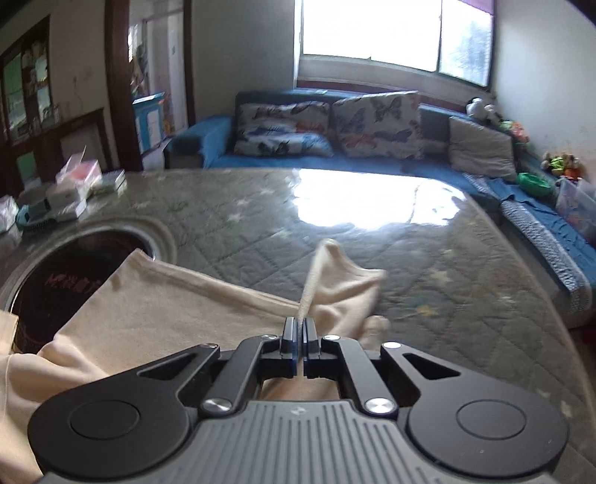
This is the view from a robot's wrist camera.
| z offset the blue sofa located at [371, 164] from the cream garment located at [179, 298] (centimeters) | 126 |
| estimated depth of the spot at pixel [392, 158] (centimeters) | 164 |
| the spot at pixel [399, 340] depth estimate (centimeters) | 22 |
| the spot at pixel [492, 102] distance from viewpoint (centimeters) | 203 |
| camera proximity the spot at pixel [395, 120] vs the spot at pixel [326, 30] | spot at pixel [395, 120] |
